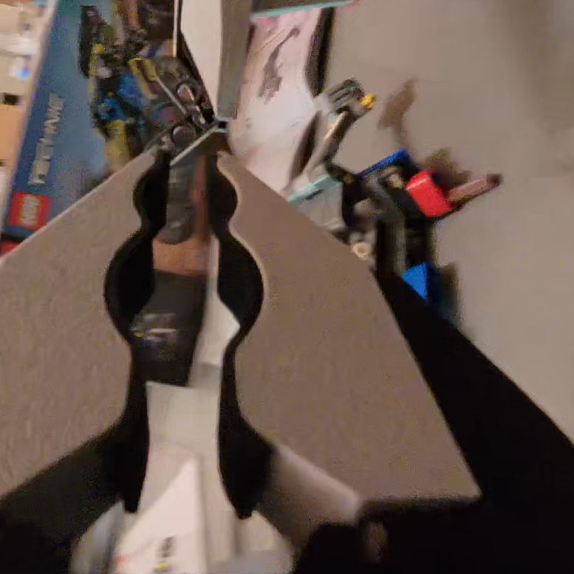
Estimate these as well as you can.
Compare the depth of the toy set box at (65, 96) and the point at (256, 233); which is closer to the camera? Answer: the point at (256, 233)
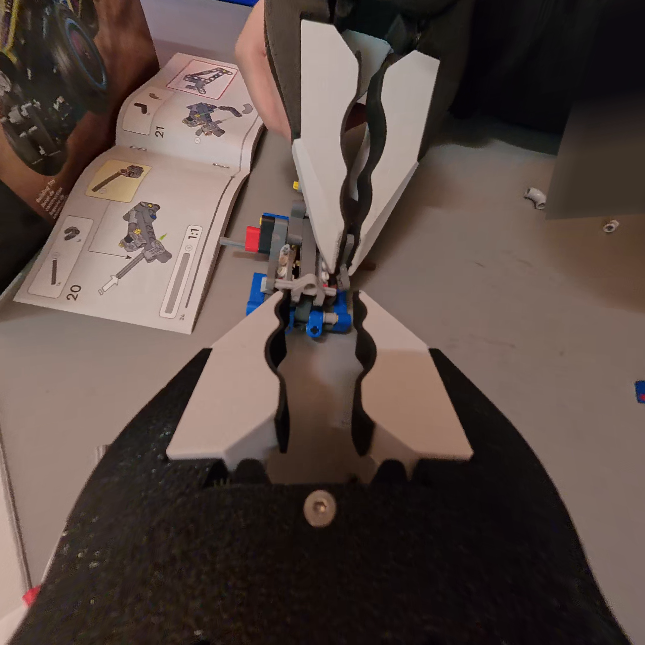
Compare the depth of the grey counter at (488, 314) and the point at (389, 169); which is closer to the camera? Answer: the point at (389, 169)
